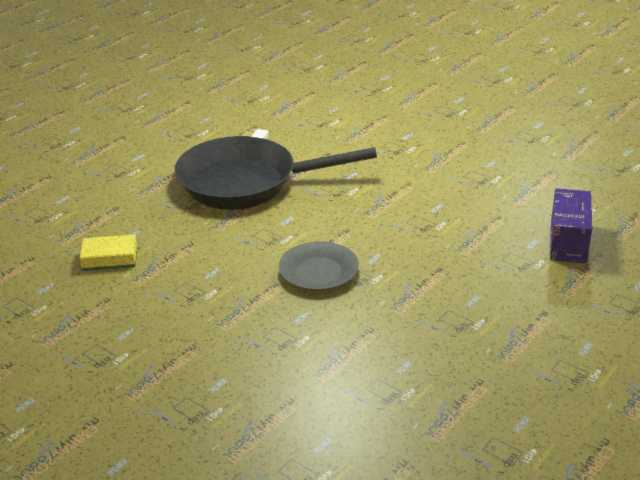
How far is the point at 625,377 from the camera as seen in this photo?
1.53 meters

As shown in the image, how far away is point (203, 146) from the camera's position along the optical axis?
2078 mm

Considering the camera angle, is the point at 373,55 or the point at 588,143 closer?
the point at 588,143

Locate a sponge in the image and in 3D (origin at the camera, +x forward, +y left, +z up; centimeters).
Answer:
(108, 252), at (178.7, 38.0, -2.2)

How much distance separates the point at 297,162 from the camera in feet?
6.56

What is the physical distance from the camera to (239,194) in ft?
6.52

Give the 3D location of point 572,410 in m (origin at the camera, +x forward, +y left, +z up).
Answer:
(1.476, -0.374, -0.253)

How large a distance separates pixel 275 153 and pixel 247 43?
635 mm

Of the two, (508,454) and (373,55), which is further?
(373,55)

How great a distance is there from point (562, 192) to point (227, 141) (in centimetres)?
70.4

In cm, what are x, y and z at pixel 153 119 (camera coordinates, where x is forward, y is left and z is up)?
(226.7, 37.9, 27.4)

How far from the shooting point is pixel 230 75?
8.022 feet

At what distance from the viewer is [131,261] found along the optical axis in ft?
5.88

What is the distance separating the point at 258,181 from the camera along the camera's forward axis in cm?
202.5

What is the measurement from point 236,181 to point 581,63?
3.174 feet

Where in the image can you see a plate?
(318, 265)

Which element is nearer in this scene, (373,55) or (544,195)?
(544,195)

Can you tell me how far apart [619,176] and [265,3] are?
48.76 inches

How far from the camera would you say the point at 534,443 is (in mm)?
1424
